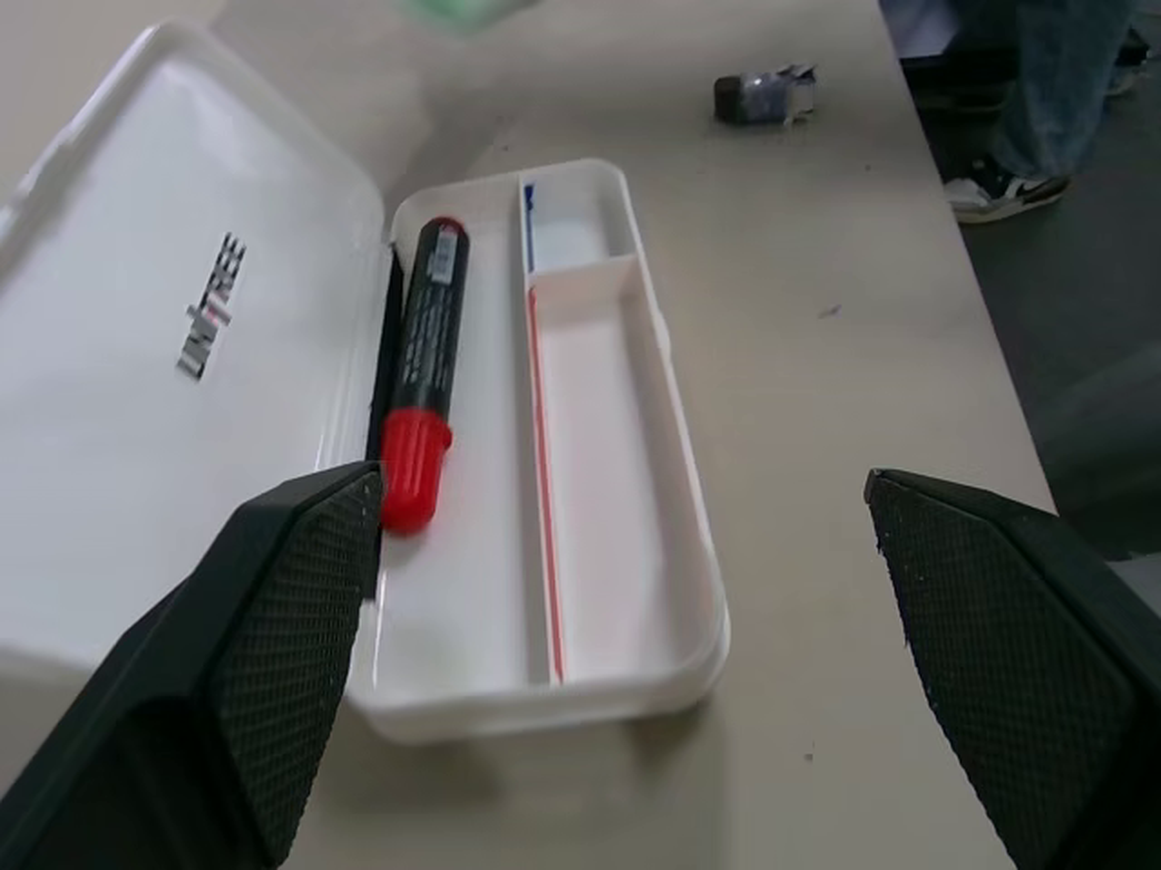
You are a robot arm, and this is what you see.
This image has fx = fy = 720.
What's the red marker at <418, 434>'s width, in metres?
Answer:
0.016m
